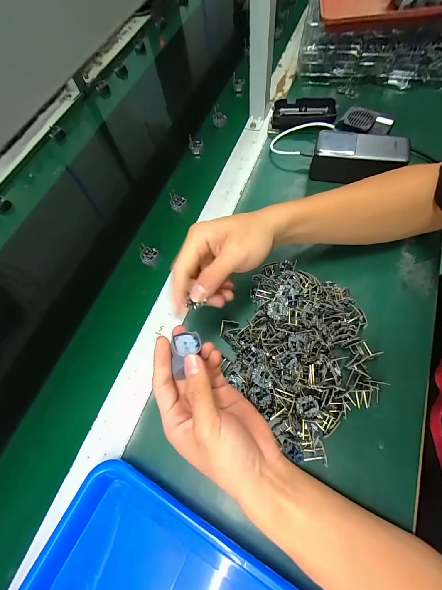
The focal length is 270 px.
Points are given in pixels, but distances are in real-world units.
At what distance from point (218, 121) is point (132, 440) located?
1.845ft

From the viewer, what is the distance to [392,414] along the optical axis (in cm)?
29.2

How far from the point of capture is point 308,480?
0.231 metres

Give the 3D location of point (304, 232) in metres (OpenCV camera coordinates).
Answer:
(0.091, -0.068, 0.291)

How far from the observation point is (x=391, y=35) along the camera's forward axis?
0.476m

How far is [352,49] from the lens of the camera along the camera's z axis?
493 mm

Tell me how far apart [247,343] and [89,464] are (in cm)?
22.5

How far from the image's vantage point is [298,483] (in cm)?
22.2

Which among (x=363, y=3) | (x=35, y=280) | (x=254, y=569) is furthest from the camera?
(x=35, y=280)

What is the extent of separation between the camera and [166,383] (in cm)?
23.8

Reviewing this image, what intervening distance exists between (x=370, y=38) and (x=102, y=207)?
2.690 ft

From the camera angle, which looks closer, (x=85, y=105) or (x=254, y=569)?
(x=254, y=569)

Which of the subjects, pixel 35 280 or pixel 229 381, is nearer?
pixel 229 381

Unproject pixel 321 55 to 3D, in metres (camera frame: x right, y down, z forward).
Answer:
(0.189, -0.450, 0.500)

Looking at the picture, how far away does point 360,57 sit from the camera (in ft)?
1.611

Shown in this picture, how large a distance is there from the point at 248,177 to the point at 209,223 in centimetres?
24.9

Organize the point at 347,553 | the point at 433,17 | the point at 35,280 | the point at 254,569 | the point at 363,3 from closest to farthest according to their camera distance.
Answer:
the point at 347,553
the point at 254,569
the point at 433,17
the point at 363,3
the point at 35,280

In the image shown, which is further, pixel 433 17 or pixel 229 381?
pixel 433 17

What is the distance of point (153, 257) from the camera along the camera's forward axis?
0.410 metres

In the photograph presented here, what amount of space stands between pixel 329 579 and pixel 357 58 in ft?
2.407

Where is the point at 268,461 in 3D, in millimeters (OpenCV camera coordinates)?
(39, 138, 222)

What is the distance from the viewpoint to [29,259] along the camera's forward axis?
85.1 cm

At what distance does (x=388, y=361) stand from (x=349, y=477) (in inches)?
5.15
